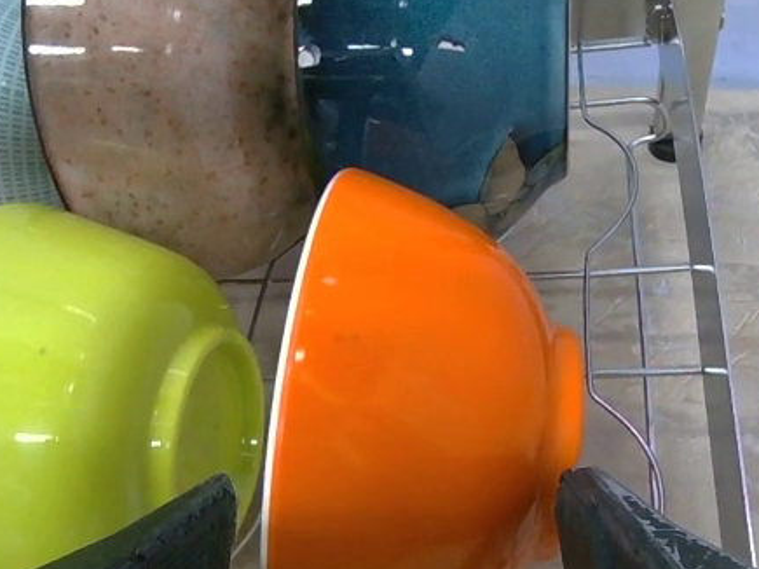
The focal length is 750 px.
(1) The tan speckled bowl seen at x=161, y=60: how far in front of the fingers, along the direction the hand points? Tell me briefly.
Solution: 10.5cm in the pointing direction.
(2) distance gripper fingertips→the yellow-green bowl seen at x=53, y=400? Tell me briefly.
Solution: approx 7.1cm
(3) Check whether the end effector's approach axis comes within 4cm of the orange bowl seen at x=428, y=395.
Solution: yes
(4) How far do I need to slide sideways to line up with the tan speckled bowl seen at x=161, y=60? Answer in a sentence.
Solution: I'd say 6.6cm to the left.
